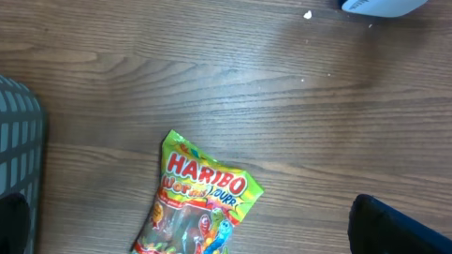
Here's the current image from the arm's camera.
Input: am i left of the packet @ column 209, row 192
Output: Yes.
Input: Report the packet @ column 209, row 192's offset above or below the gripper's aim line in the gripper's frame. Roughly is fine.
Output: Down: 7 in.
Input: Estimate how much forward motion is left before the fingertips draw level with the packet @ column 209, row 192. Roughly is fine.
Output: Approx. 9 in.
